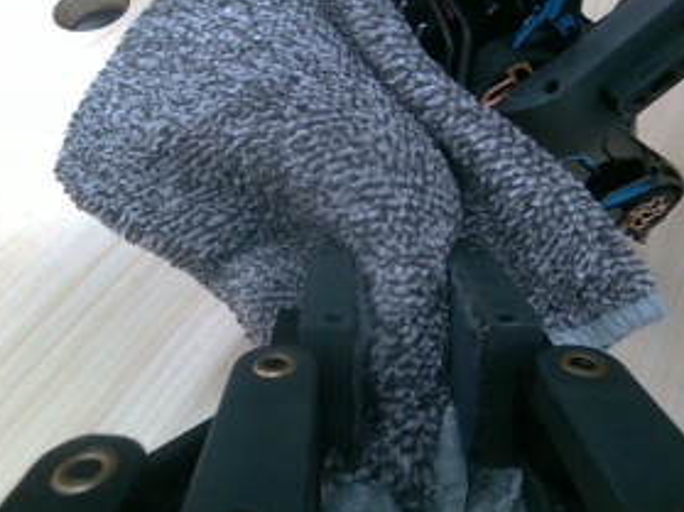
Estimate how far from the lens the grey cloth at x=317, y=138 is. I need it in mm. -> 88 mm from the camera.
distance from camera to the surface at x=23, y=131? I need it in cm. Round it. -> Depth: 29 cm.
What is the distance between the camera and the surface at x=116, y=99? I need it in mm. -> I'd estimate 105 mm.
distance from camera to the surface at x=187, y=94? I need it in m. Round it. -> I'd say 0.10 m.
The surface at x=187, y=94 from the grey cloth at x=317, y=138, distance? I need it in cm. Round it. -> About 3 cm apart.
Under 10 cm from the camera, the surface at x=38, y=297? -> no
